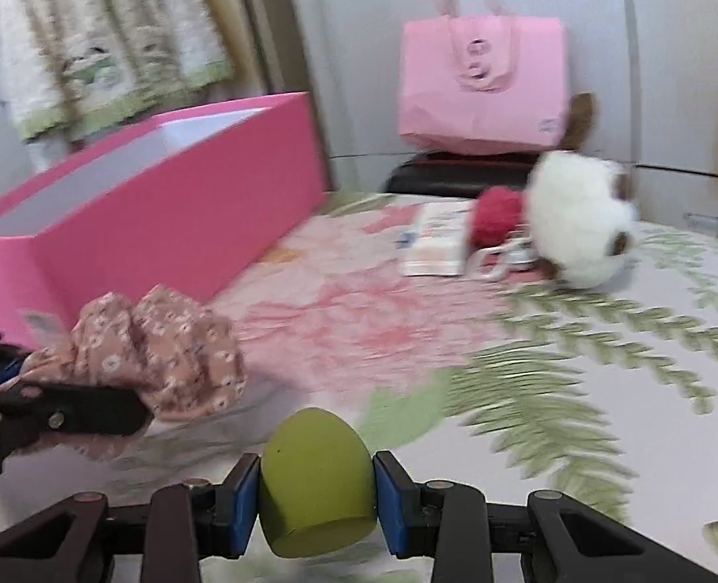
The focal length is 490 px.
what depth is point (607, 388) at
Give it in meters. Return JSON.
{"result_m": 0.222}
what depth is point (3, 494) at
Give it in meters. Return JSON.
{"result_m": 0.205}
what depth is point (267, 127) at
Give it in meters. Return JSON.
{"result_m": 0.377}
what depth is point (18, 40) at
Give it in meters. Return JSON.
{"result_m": 0.756}
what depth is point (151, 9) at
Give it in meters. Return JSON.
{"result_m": 0.997}
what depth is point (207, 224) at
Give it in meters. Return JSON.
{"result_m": 0.333}
